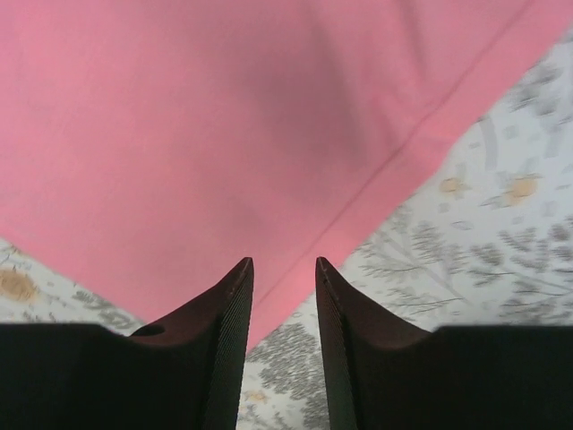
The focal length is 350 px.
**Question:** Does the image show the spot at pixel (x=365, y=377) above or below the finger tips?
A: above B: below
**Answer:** B

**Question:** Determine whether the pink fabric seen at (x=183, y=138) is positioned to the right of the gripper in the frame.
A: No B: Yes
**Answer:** A

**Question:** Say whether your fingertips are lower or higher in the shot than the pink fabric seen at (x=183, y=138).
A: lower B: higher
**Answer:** A

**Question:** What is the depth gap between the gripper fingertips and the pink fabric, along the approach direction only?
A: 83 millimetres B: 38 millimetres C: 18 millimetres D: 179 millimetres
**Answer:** A

